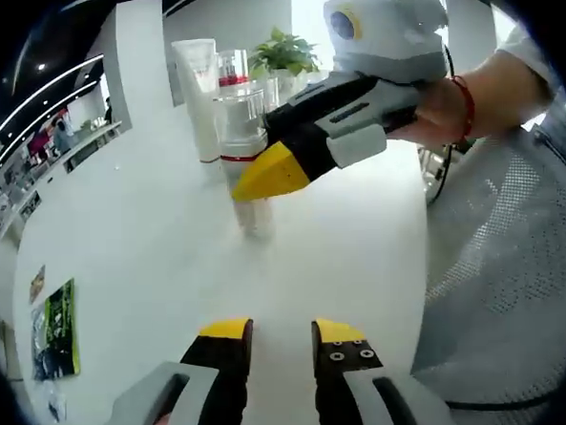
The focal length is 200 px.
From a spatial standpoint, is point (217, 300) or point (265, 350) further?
point (217, 300)

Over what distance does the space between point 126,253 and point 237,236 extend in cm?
13.3

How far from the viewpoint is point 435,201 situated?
0.201 metres

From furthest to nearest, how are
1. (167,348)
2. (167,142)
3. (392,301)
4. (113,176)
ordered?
(167,142)
(113,176)
(392,301)
(167,348)

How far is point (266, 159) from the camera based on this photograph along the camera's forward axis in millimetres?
112

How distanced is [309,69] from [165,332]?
1094 millimetres

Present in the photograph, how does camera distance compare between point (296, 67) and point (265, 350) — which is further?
point (296, 67)

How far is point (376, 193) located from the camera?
226 millimetres

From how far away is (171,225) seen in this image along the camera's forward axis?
0.655ft

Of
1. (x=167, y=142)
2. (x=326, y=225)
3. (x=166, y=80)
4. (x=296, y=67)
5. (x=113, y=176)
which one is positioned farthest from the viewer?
(x=166, y=80)

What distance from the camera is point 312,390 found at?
0.283ft

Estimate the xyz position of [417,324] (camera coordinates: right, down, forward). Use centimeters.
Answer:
(10.2, 8.1, 10.9)

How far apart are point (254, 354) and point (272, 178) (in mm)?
111

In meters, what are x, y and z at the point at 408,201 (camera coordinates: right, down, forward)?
(0.153, -0.015, 0.214)

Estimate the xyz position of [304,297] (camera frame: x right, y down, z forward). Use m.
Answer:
(0.016, 0.061, 0.137)

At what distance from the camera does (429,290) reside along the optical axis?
0.419 ft

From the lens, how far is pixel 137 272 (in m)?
0.153

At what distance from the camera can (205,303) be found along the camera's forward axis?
0.134 m

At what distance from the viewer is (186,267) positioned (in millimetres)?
159

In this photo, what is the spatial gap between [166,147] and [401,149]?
505 mm

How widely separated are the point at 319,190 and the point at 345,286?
0.404 feet

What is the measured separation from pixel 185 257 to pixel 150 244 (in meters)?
0.054

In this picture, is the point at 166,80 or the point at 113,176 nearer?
the point at 113,176
